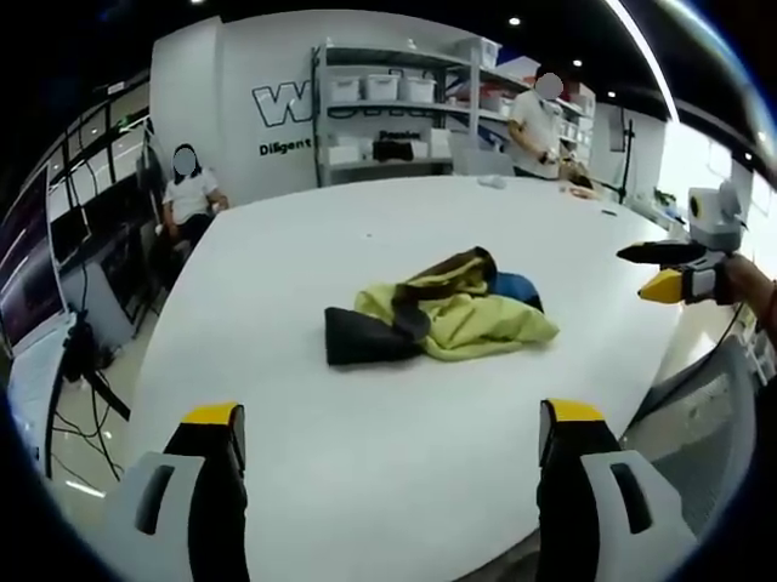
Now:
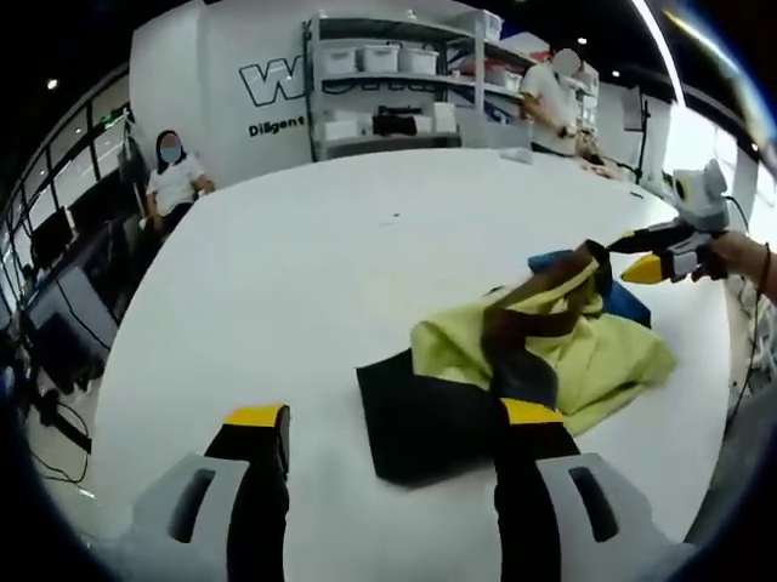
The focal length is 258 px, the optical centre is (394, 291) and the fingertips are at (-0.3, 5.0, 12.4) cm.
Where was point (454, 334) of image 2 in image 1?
[377, 297]
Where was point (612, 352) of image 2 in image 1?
[485, 315]
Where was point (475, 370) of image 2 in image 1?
[386, 316]
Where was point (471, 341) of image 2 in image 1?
[386, 301]
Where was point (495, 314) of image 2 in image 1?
[400, 287]
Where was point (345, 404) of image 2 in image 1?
[315, 335]
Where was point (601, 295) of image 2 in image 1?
[486, 281]
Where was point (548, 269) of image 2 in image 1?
[441, 264]
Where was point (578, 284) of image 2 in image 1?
[461, 272]
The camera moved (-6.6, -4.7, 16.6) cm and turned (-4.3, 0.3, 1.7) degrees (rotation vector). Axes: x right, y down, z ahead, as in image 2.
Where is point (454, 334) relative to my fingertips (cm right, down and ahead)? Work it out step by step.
Match in image 1: (377, 297)
Lens distortion: small
Without the rotation = (377, 297) rotated by (4.3, -0.3, -1.7) degrees = (376, 278)
Disparity in x = 376 − 454 = -78 px
Pixels from centre = 376 − 394 = -18 px
Depth = (focal length × move right − pixels from centre × move ahead) / disparity = (258 × (-6.6) − (-18) × 16.6) / (-78) = (-1702.8 − (-298.8)) / (-78) = -1404 / (-78) = 18.0 cm
Right of the camera = (x − centre x) × depth / focal length = (454 − 394) × 18.0 / 258 = 4.2 cm
Down from the camera = (y − centre y) × depth / focal length = (334 − 291) × 18.0 / 258 = 3.0 cm
Offset = (right, down, depth) − fingertips = (4.2, 3.0, 18.0) − (-0.3, 5.0, 12.4) = (4.5, -2.0, 5.6) cm
If I closed now, would that point be between the fingertips? no
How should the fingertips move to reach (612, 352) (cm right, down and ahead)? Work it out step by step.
Match in image 1: (485, 315)
Lens distortion: too large to triangulate
Depth ≈ 15.7 cm
Right of the camera ≈ 18.6 cm
Down from the camera ≈ 5.2 cm
Offset = (right, down, depth) − fingertips = (18.6, 5.2, 15.7) − (-0.3, 5.0, 12.4) = (18.9, 0.2, 3.3) cm
If I closed now, would that point be between the fingertips? no
